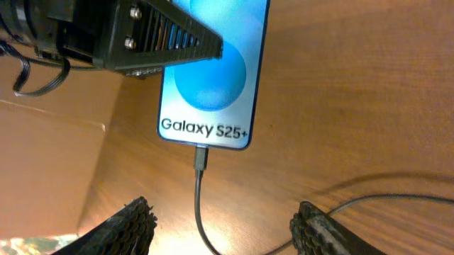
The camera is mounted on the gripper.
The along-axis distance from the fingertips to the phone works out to 3.9 inches.
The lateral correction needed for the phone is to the left.
